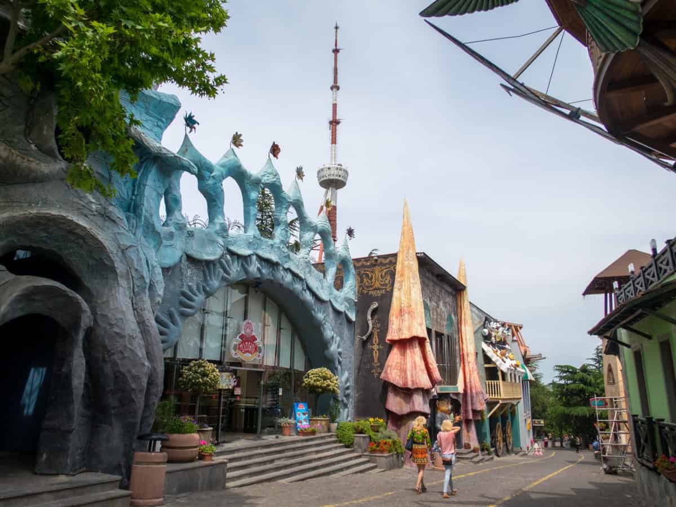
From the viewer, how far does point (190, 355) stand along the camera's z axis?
1287 centimetres

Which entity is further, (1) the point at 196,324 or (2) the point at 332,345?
(2) the point at 332,345

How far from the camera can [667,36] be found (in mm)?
5750

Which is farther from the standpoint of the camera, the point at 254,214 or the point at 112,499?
the point at 254,214

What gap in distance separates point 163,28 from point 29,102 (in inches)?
126

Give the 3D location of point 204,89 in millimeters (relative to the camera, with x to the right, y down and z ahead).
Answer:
(-1967, -2415, 7223)

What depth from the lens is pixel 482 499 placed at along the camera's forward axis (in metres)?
9.62

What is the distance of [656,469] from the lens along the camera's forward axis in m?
9.40

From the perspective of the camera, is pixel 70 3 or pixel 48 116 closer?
pixel 70 3

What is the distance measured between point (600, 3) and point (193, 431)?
987cm

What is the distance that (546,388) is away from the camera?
2576 inches

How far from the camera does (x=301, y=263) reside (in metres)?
16.4

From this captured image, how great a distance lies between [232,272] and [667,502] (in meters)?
10.6

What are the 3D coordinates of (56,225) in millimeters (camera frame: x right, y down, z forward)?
(-4361, -441, 7613)

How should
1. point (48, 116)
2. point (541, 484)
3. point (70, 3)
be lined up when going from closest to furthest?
point (70, 3) → point (48, 116) → point (541, 484)

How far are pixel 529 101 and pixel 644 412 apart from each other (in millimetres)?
10715

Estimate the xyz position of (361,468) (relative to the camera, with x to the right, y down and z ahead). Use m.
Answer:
(0.71, 6.35, 14.52)

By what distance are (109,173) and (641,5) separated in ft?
27.6

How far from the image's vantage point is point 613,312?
11.1 meters

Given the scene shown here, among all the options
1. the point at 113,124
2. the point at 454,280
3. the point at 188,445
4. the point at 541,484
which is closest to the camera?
the point at 113,124

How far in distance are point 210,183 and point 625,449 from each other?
1849 centimetres

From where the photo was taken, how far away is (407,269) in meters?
19.2

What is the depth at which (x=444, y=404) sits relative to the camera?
1130 cm
